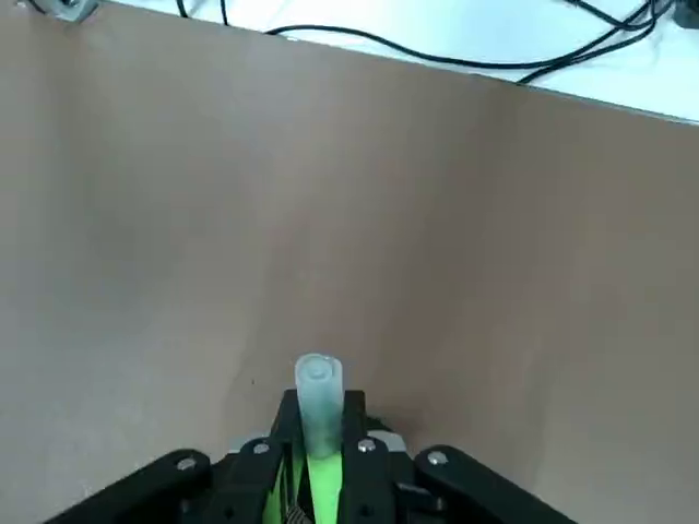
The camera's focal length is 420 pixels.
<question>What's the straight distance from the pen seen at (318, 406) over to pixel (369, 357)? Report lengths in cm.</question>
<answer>19 cm</answer>
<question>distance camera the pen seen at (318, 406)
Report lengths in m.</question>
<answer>0.13 m</answer>
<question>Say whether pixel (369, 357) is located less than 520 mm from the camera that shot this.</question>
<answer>yes</answer>
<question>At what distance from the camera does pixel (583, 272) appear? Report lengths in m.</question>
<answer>0.32 m</answer>
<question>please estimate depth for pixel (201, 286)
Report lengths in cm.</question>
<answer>35 cm</answer>
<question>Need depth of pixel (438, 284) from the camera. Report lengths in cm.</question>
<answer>33 cm</answer>
